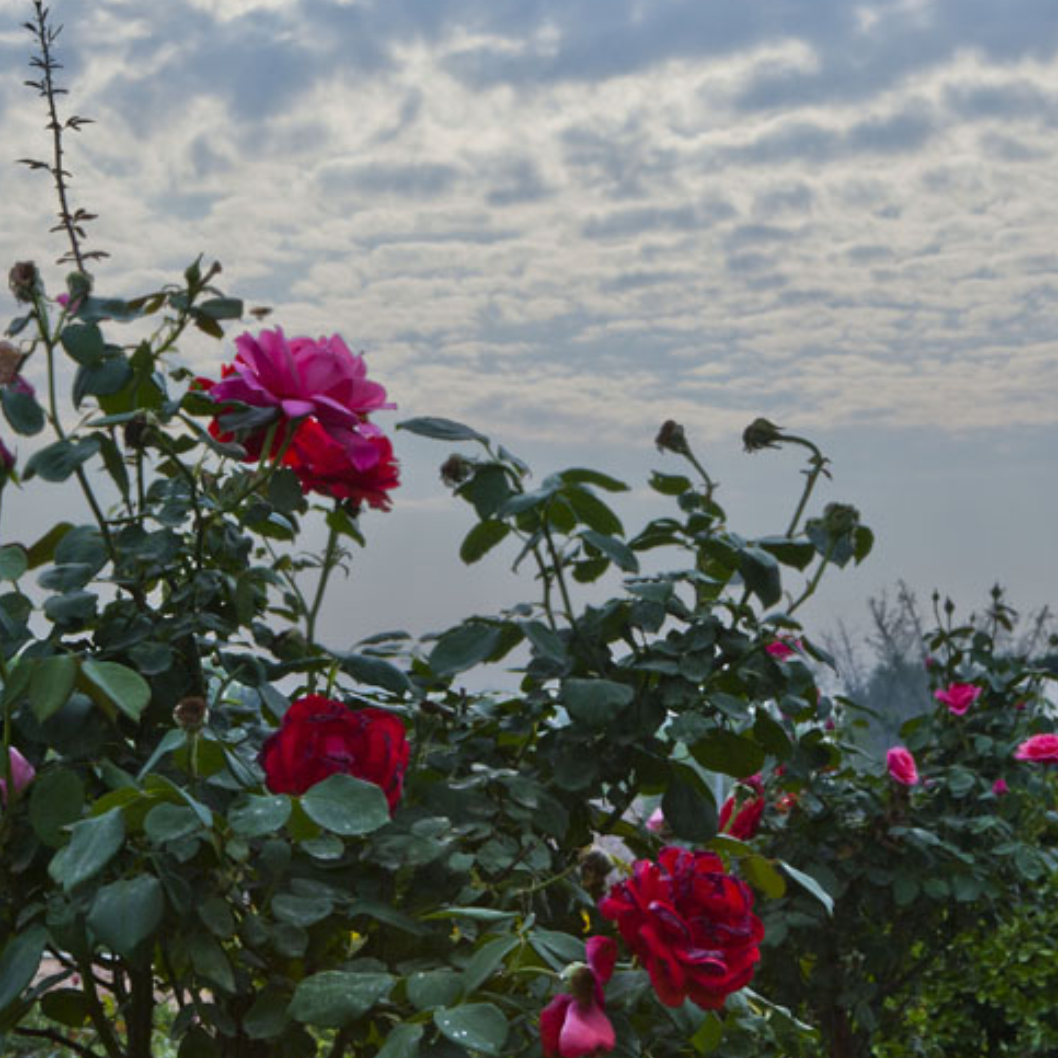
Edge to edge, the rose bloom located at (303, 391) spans 0.1 m.
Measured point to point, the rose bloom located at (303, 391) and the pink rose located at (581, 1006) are 0.4 m apart.
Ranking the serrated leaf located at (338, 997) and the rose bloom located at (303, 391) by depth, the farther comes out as the rose bloom.
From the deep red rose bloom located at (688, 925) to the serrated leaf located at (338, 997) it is 0.2 m.
